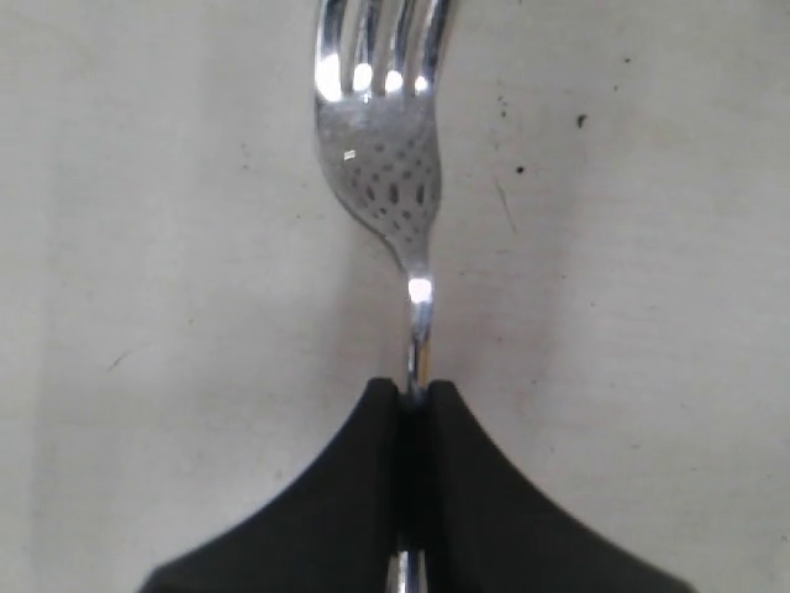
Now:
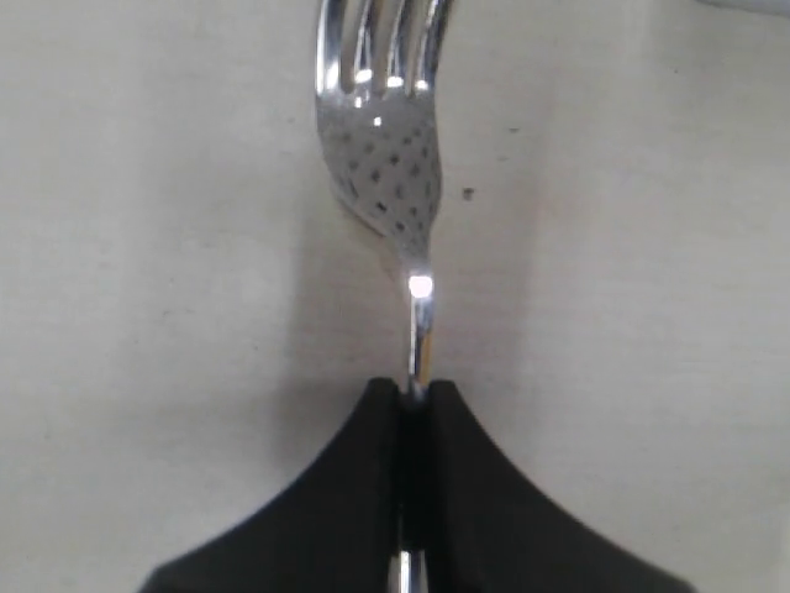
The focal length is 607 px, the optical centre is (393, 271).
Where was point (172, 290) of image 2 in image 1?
[302, 194]
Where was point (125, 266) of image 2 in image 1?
[262, 168]
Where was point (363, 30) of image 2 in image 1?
moved
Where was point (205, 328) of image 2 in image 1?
[329, 231]
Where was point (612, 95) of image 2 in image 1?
[733, 34]
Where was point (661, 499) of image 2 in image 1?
[743, 432]
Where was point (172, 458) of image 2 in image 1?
[290, 349]
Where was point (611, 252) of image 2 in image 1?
[718, 188]
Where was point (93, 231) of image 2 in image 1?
[236, 133]
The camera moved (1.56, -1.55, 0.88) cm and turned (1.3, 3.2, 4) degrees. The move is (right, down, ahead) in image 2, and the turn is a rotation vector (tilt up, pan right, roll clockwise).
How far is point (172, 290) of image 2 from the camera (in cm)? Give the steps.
In image 1: (302, 194)
Lens distortion: small
Without the rotation = (302, 194) rotated by (-1.3, -3.2, -4) degrees = (263, 215)
Shift in x = 263 - 172 = 91 px
Pixels from centre = 263 - 393 = -130 px
Depth = (focal length · move right - pixels from centre · move ahead) / shift = (607 · 1.56 - (-130) · 0.88) / 91 = (946.92 - (-114.4)) / 91 = 1061.32 / 91 = 11.7 cm
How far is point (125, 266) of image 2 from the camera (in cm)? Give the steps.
In image 1: (262, 168)
Lens distortion: small
Without the rotation = (262, 168) rotated by (-1.3, -3.2, -4) degrees = (220, 191)
Shift in x = 220 - 125 = 95 px
Pixels from centre = 220 - 393 = -173 px
Depth = (focal length · move right - pixels from centre · move ahead) / shift = (607 · 1.56 - (-173) · 0.88) / 95 = (946.92 - (-152.24)) / 95 = 1099.16 / 95 = 11.6 cm
